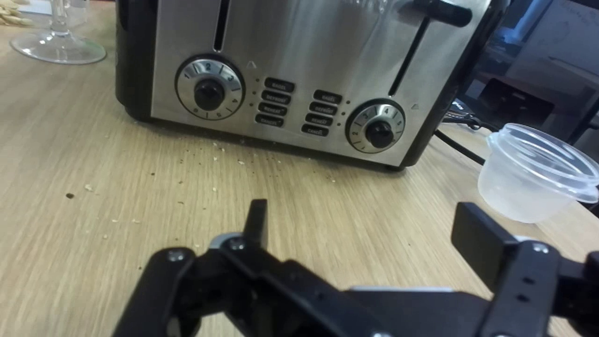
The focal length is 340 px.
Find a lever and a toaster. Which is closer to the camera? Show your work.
Lever: pixel (448, 18), depth ≈ 22.8 cm
Toaster: pixel (329, 76), depth ≈ 26.6 cm
Depths: 22.8 < 26.6
Closer: lever
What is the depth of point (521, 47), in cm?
216.3
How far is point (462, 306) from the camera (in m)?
0.090
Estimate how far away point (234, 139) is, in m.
0.308
